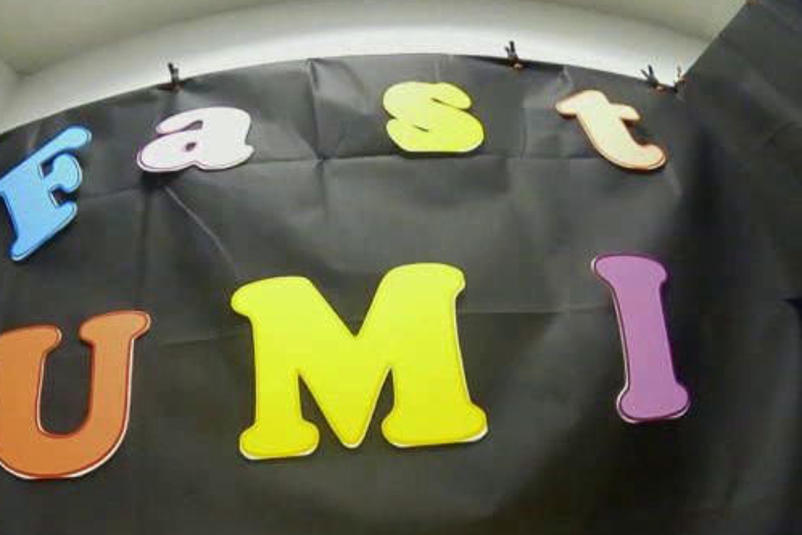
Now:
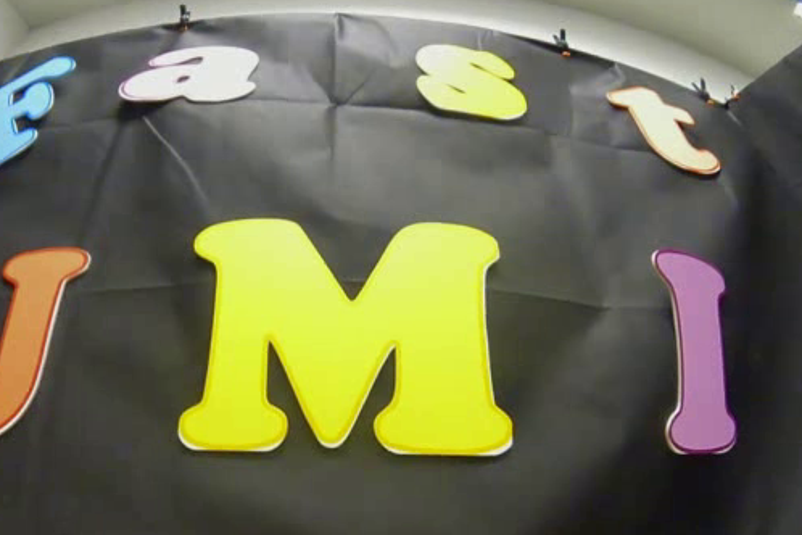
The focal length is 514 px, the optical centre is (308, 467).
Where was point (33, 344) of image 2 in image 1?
[117, 391]
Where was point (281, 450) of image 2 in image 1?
[316, 453]
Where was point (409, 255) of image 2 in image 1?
[395, 294]
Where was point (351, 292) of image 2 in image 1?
[354, 329]
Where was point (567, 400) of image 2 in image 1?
[531, 391]
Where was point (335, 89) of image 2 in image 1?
[320, 143]
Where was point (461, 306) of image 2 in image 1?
[438, 330]
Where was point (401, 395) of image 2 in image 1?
[400, 403]
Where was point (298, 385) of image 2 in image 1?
[323, 404]
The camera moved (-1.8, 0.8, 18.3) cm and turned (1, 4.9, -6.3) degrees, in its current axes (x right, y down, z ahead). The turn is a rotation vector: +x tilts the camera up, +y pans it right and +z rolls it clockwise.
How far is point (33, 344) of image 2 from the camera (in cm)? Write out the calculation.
Match in image 1: (117, 391)
Lens distortion: too large to triangulate
Estimated depth ≈ 50.2 cm
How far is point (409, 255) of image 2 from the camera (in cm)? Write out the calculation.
Match in image 1: (395, 294)
Lens distortion: too large to triangulate
Estimated depth ≈ 51.8 cm
